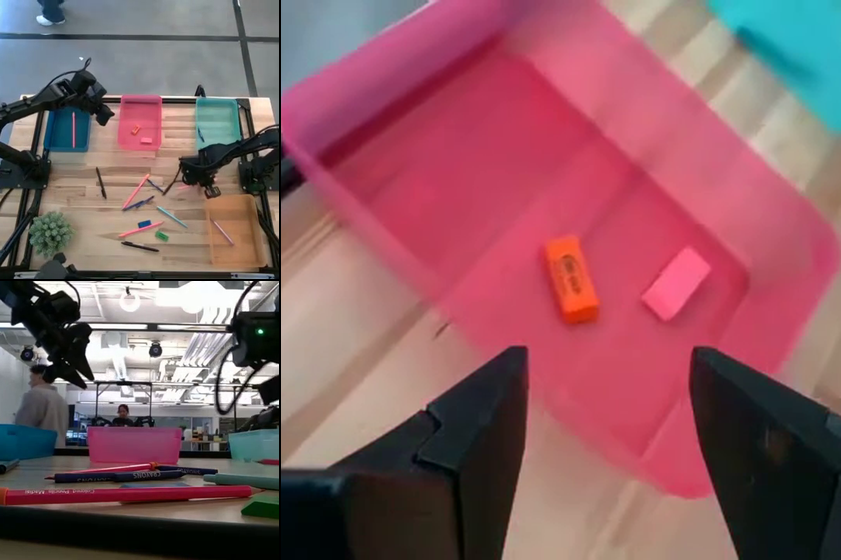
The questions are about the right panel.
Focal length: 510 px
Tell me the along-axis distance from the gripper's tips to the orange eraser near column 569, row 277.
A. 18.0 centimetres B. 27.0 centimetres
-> A
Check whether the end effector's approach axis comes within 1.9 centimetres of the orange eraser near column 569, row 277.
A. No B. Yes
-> A
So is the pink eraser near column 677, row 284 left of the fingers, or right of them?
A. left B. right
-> B
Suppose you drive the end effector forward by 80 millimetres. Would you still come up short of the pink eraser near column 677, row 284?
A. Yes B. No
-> A
